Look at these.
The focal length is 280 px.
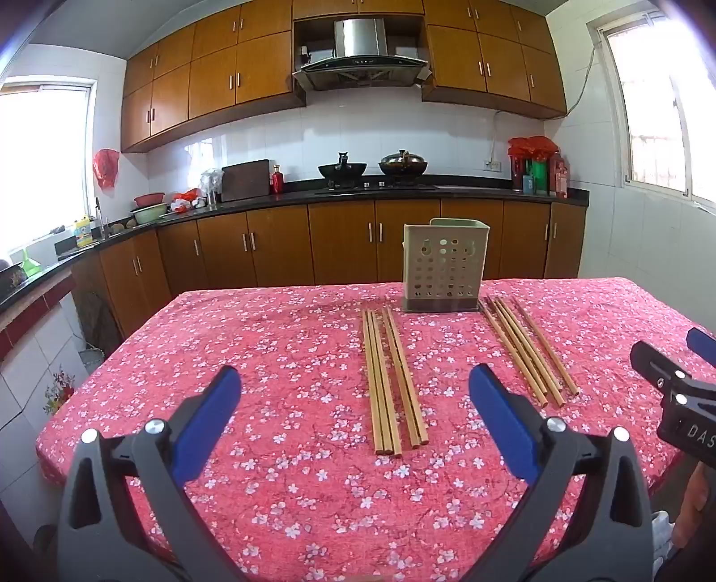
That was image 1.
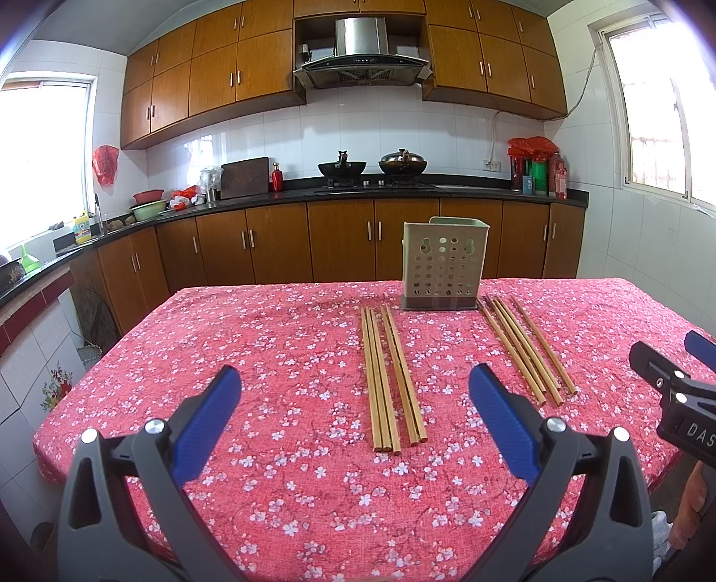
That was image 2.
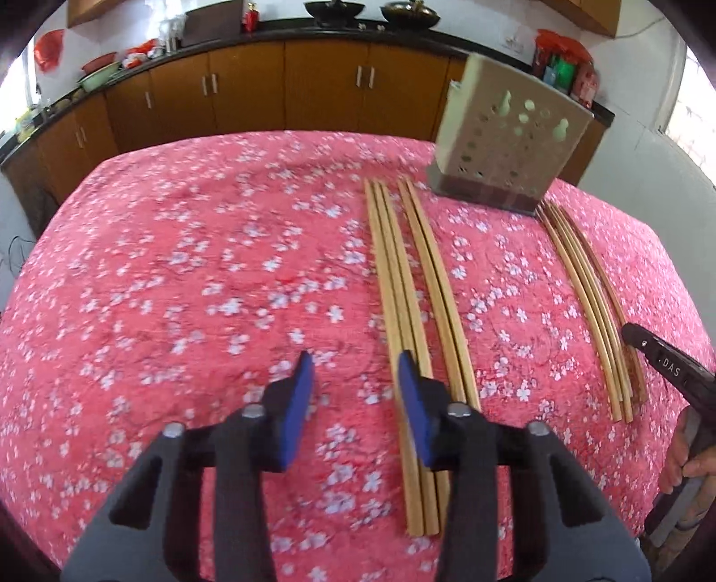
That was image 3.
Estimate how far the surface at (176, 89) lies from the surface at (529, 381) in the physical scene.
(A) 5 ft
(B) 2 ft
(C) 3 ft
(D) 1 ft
(A)

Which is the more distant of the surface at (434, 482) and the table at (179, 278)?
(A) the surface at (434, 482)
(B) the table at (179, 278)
(B)

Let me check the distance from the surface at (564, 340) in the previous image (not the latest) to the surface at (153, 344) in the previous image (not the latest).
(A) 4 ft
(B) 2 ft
(B)

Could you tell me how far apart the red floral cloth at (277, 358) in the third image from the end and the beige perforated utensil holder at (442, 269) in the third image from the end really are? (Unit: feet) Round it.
1 ft

